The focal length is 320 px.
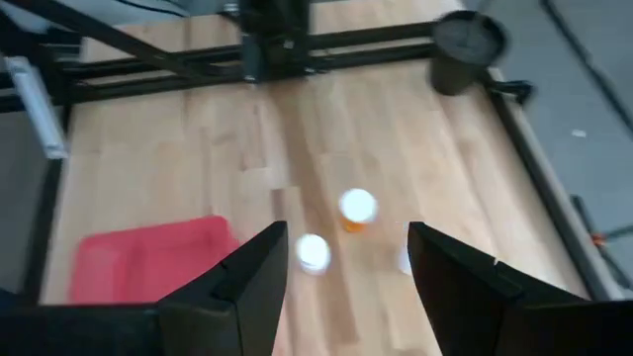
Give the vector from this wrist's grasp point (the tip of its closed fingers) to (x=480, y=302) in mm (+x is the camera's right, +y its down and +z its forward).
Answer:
(23, 7, -43)

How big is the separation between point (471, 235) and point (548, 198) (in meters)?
0.138

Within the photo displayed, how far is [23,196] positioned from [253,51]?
0.422 m

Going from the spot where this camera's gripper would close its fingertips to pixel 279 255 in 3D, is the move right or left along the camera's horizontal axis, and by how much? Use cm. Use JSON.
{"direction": "left", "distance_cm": 2.2}

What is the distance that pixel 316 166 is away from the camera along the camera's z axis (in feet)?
1.696

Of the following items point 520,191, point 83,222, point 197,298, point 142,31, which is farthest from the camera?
point 142,31

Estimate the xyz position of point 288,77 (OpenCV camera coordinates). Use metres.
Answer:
(-0.059, -0.185, 0.592)

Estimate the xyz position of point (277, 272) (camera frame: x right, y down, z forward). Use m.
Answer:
(-0.012, 0.026, 0.089)

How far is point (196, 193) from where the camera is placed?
49.3 cm

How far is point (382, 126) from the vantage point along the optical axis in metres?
0.553

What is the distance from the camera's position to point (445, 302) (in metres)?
0.081

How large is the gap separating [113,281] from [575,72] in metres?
2.325

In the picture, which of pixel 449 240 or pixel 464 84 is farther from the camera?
pixel 464 84

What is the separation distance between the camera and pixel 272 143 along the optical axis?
53.3 cm

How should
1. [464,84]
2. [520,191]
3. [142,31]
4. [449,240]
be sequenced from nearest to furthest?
[449,240] → [520,191] → [464,84] → [142,31]

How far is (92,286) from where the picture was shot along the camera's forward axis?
0.398 meters

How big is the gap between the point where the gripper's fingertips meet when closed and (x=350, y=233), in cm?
36.8

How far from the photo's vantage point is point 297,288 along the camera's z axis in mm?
436

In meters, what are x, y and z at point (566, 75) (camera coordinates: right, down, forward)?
(1.385, -0.577, 1.793)

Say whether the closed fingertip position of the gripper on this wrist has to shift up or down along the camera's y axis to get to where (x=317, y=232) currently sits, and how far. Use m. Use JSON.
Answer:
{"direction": "down", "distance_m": 0.061}

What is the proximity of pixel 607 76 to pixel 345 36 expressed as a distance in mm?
1992

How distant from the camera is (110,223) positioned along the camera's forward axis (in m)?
0.469

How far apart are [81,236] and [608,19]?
2858mm

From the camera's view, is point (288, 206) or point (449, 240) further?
point (288, 206)

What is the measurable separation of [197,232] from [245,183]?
0.109m

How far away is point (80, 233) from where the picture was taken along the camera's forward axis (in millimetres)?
462
